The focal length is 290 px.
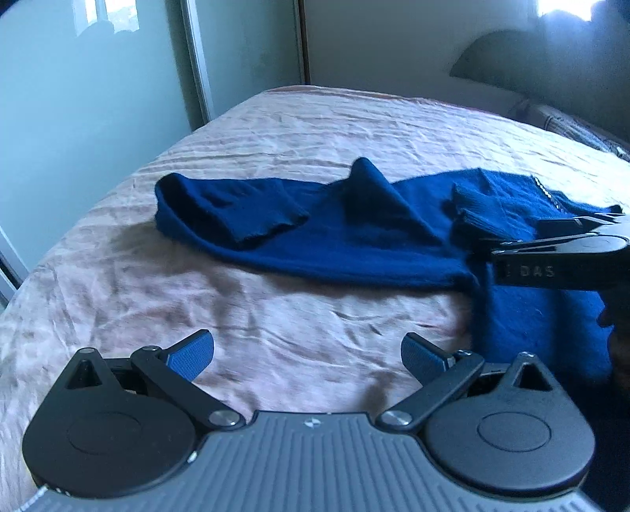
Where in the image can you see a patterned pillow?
(582, 130)

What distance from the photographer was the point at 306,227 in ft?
0.764

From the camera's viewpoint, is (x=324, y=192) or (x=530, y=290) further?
(x=324, y=192)

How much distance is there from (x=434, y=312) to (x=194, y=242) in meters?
0.180

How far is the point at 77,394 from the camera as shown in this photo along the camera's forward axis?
2.15 inches

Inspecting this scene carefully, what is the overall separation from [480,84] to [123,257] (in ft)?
4.892

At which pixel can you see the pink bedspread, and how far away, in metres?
(275, 130), 0.409 metres

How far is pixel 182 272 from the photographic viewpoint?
0.681 ft

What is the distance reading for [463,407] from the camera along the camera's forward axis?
6.0 centimetres

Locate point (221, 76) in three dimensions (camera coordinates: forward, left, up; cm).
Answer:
(80.0, 29.8, 61.8)

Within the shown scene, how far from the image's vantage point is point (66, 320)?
6.97 inches

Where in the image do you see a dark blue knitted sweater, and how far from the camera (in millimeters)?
(354, 236), 223 millimeters

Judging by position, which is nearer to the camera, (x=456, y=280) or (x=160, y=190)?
(x=456, y=280)

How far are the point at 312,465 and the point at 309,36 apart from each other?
5.353ft

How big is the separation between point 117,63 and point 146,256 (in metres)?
0.618

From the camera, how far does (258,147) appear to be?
0.364 meters

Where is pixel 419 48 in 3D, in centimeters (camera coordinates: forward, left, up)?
(102.4, -50.4, 99.2)

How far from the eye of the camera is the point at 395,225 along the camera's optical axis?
0.223m

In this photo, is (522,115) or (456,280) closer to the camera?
(456,280)

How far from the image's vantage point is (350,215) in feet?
0.783
